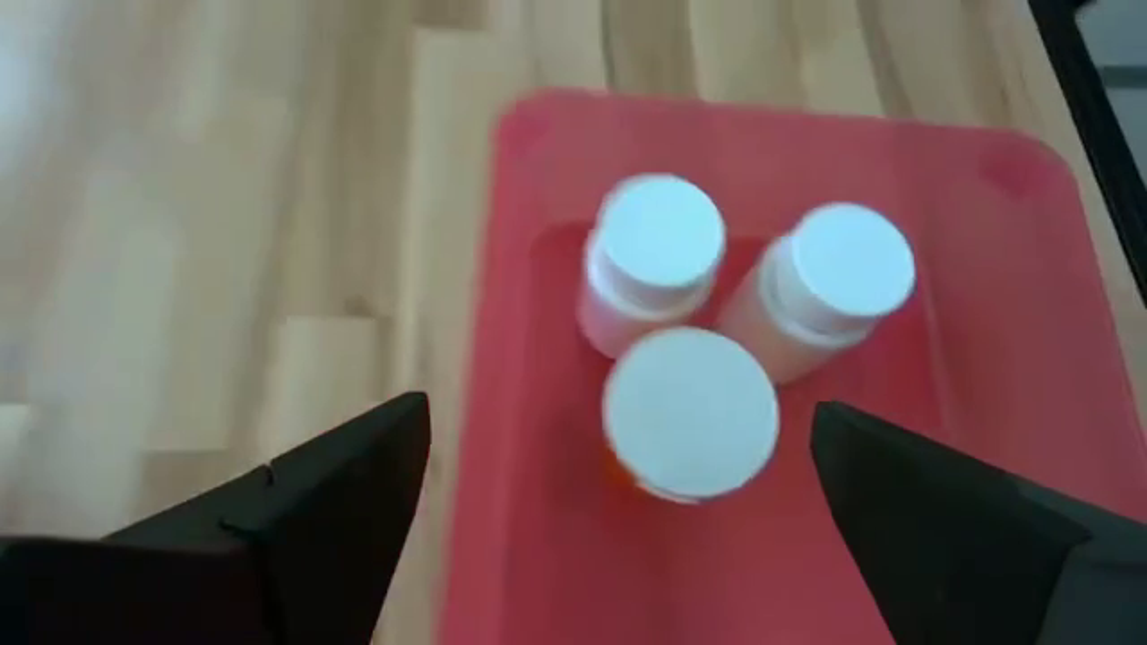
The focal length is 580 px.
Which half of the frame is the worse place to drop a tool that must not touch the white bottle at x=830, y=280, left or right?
Right

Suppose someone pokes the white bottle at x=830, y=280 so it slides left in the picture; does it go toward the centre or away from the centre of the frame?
Toward the centre

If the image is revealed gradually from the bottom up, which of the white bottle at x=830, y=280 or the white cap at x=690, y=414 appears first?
The white cap

